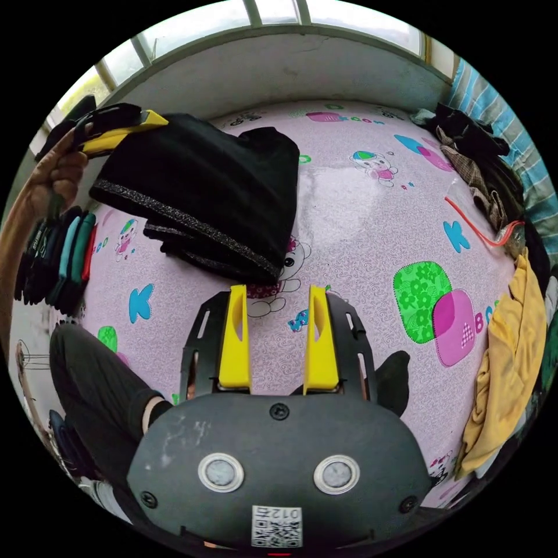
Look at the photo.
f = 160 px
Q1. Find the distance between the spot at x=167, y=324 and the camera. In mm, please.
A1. around 253 mm

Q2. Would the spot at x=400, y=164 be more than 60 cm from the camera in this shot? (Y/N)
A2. N

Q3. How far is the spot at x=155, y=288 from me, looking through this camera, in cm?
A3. around 27.9 cm

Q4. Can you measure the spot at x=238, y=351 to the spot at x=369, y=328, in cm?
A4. around 20.4 cm

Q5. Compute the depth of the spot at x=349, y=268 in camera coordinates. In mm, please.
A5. around 236 mm

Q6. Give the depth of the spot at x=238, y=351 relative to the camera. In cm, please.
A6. around 7.0 cm

